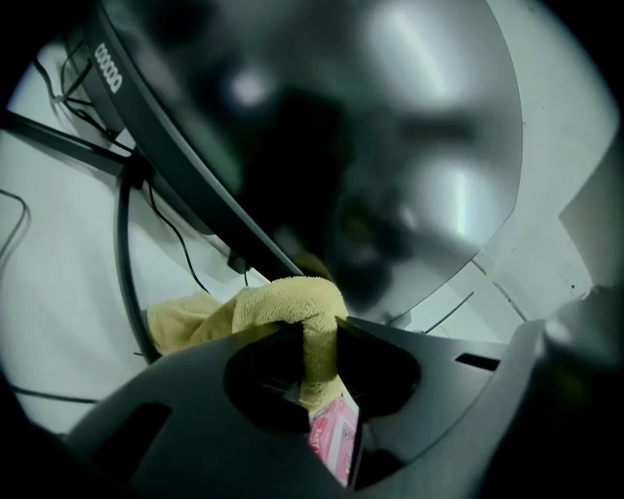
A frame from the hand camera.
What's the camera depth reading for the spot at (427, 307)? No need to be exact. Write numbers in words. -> eight feet
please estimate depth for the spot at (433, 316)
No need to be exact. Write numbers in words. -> seven feet
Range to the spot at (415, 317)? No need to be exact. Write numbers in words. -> eight feet
